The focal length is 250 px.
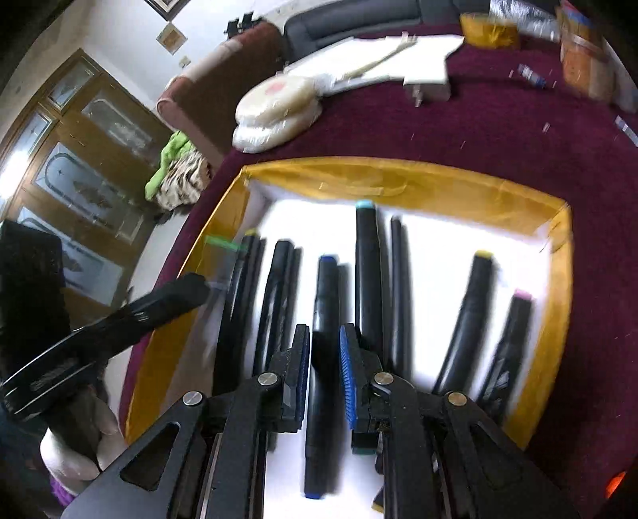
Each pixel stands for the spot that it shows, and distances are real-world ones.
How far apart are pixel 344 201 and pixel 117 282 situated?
3.047 meters

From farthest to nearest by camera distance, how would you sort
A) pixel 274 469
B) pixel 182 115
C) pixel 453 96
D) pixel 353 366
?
pixel 182 115 → pixel 453 96 → pixel 274 469 → pixel 353 366

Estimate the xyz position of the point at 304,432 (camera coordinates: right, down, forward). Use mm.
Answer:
(-9, 89, 114)

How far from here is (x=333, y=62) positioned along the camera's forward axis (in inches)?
11.30

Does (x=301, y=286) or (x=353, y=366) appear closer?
(x=353, y=366)

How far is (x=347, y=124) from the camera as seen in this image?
215 millimetres

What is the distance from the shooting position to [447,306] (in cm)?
10.9

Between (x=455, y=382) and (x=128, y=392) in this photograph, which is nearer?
(x=455, y=382)

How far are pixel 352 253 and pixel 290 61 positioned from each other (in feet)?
5.058

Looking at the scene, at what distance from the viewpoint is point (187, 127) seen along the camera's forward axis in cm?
91.4

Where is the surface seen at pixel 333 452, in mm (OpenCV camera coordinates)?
(7, 96, 103)

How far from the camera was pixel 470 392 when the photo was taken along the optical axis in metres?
0.085

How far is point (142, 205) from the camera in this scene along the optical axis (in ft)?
7.317

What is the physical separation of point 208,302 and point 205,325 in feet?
0.065

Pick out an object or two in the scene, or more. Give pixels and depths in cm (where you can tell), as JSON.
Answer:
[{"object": "blue-capped marker", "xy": [324, 319], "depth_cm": 12.7}, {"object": "yellow tape roll", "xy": [491, 28]}, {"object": "gold-rimmed white tray", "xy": [398, 176], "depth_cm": 11.9}]

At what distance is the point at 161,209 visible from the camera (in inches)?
93.66

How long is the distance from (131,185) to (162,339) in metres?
2.955

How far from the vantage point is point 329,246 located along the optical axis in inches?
6.17
